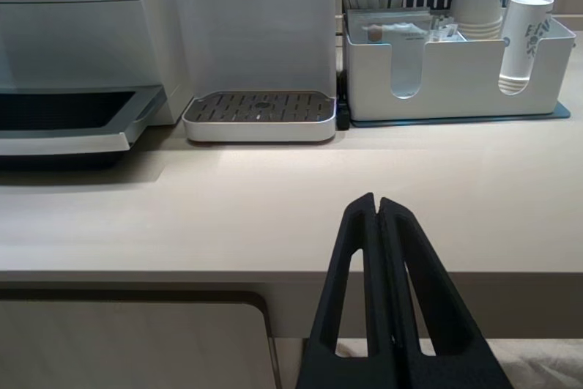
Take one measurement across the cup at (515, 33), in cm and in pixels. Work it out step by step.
Real size ≈ 4.6 cm
Edges: (502, 30), (540, 39)
Apparent size = √((540 − 502)² + (39 − 30)²) = 39 px
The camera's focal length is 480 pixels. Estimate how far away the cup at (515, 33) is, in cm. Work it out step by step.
Depth = focal length × real size / apparent size = 480 × 4.6 / 39 = 56.6 cm
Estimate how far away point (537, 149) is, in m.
0.57
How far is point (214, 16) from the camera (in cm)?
58.1
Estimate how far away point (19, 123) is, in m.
0.53
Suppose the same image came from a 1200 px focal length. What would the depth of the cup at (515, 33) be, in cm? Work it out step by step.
Depth = focal length × real size / apparent size = 1200 × 4.6 / 39 = 141.5 cm
